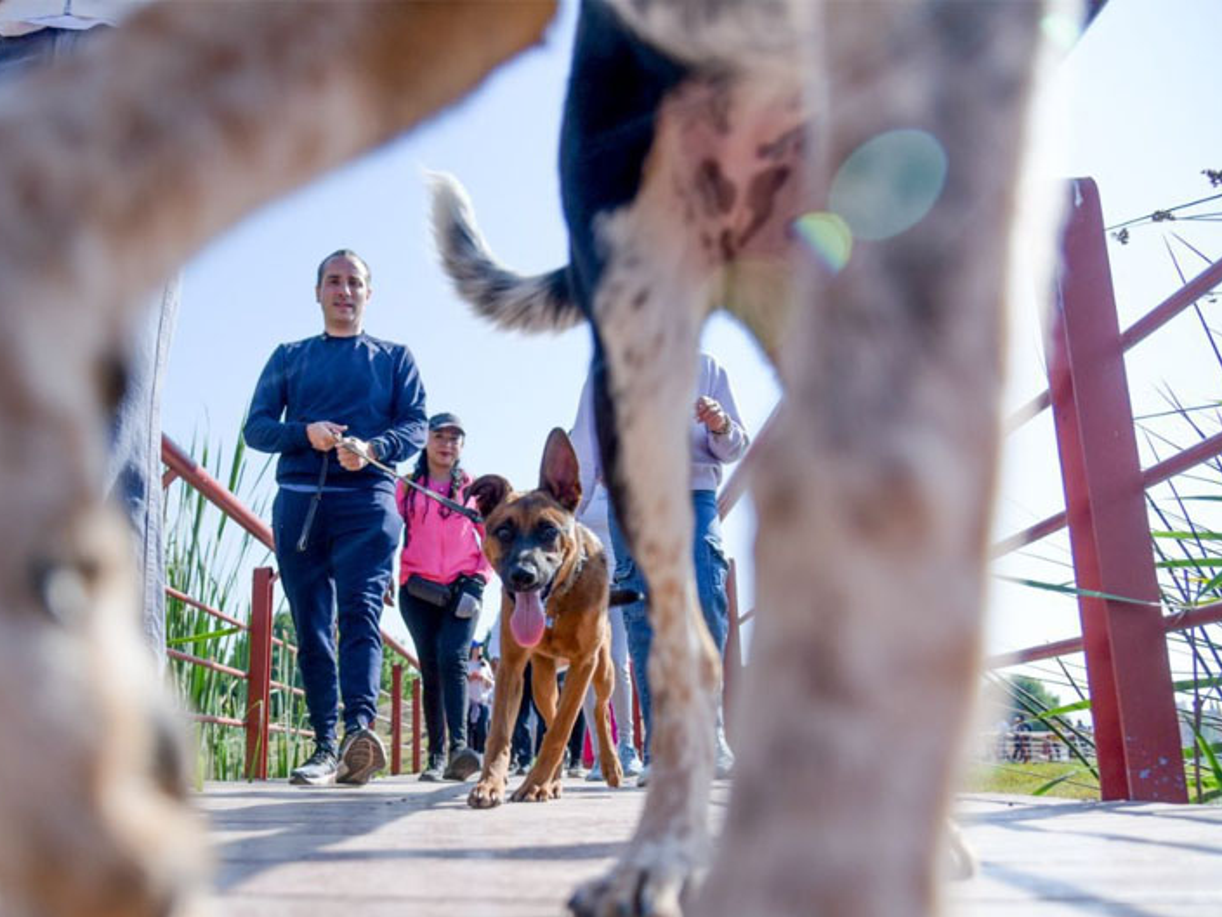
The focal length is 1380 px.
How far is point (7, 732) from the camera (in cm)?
120.9
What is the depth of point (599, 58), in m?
1.91
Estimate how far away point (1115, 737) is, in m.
3.20
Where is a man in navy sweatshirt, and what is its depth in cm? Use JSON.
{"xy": [339, 506], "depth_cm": 409.7}
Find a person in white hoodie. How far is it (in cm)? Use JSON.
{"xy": [710, 553], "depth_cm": 396.8}
